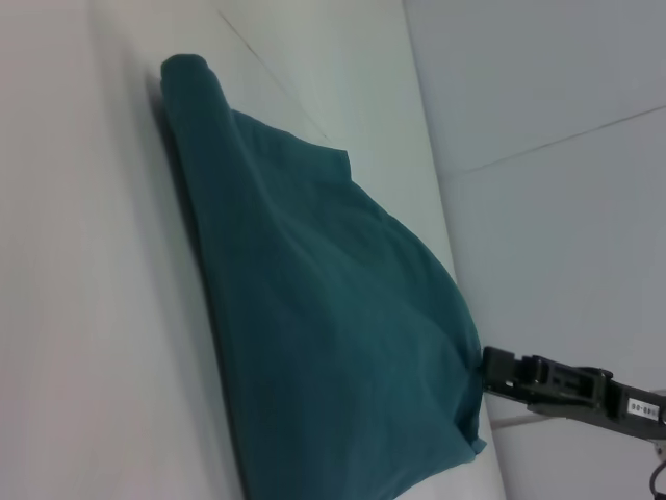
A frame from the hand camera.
**Question:** Which of these is closer to the viewer: the surface at 98,214 or the surface at 433,100?
**Answer:** It looks like the surface at 98,214 is nearer.

**Question:** Which is further off, the surface at 95,164 or the surface at 507,282?
**Answer:** The surface at 507,282 is deeper.

**Question:** Quick one: depth of the surface at 103,423?
**Answer:** 21.3 cm, roughly.

**Question:** Is the separation between the surface at 183,399 and the camera under 15 cm?
**Answer:** No

**Question:** How far is the surface at 107,309 from me, looking through this camera?
**Answer:** It's 22.9 cm away.

